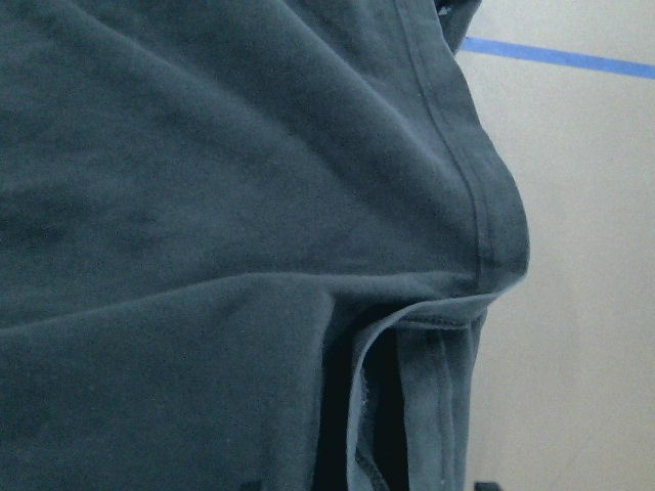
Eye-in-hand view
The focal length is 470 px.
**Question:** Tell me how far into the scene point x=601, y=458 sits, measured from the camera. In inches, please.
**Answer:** 8.6 in

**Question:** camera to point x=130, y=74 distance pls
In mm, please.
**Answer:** 215 mm

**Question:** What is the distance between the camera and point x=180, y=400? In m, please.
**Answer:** 0.191 m

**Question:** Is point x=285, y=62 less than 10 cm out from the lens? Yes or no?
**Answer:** No

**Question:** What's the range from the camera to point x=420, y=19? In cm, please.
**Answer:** 25.0 cm

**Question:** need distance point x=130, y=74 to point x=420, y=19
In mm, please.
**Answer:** 149 mm

